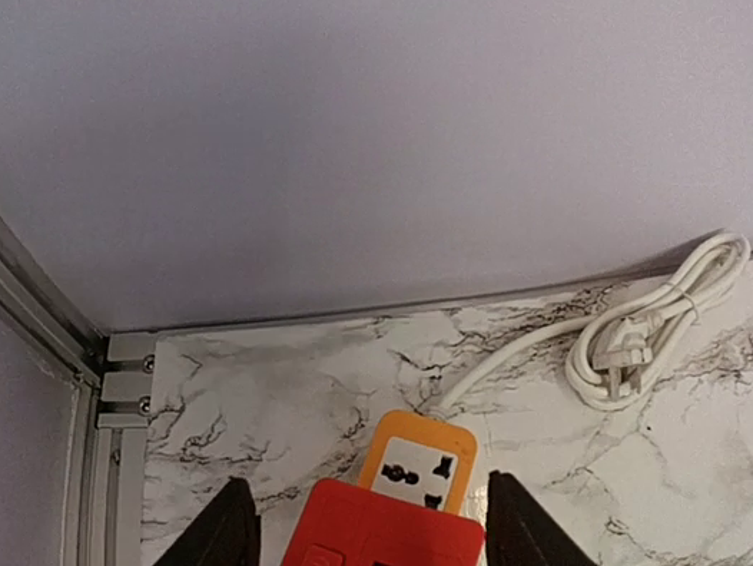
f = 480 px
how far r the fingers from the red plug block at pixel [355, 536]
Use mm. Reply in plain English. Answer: Straight-line range from the fingertips to the red plug block at pixel [355, 536]: 59 millimetres.
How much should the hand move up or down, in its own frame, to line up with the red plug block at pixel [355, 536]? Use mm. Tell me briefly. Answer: It's 54 millimetres down in the gripper's frame.
